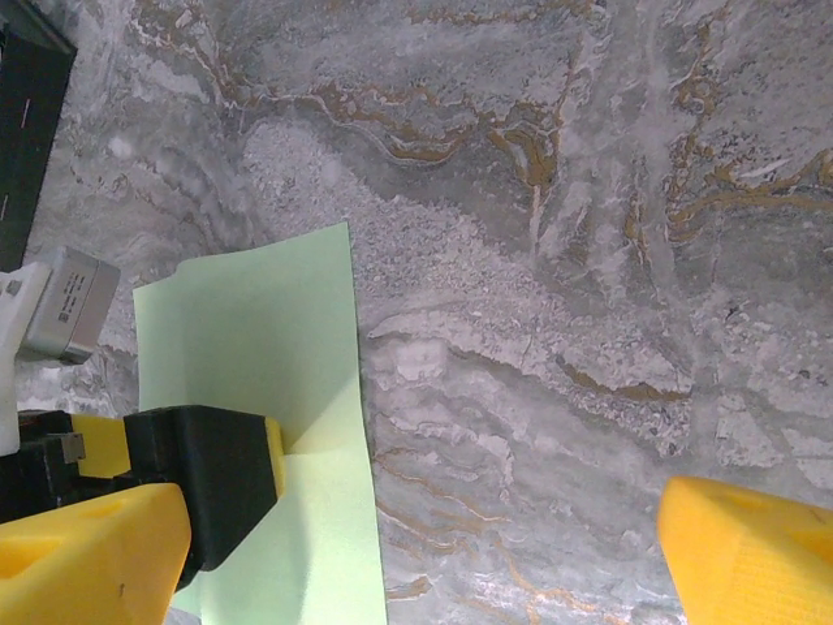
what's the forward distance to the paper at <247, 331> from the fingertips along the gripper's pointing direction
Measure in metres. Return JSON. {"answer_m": 0.162}
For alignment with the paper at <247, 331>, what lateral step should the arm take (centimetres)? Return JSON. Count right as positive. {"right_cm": -8.7}
